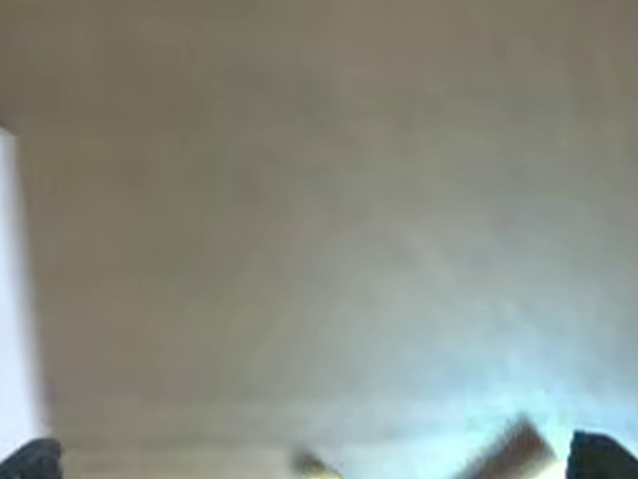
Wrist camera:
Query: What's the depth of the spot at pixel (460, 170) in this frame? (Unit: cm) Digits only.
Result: 33
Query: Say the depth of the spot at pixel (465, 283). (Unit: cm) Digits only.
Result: 34
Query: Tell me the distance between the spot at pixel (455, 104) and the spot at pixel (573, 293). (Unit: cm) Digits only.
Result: 10
